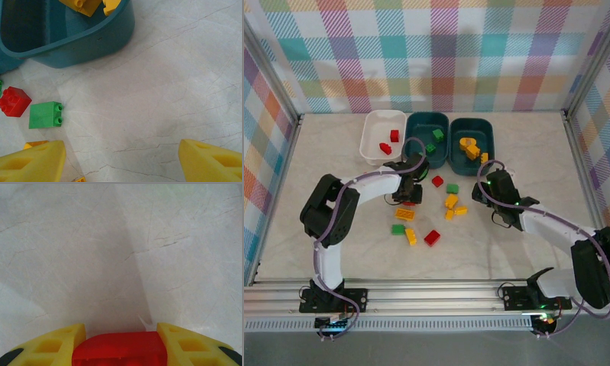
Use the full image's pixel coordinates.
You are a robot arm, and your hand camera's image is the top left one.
Are my finger tips less than 6.9 cm off from the green two-stud brick at (45, 114)? Answer yes or no.
Answer: No.
In which lateral direction, left or right, does the red brick at (14, 100) sit relative to the gripper?
Answer: Left.
How much more forward travel do the fingers need to be level with the red brick at (14, 100)? Use cm.
Answer: 10.5 cm.
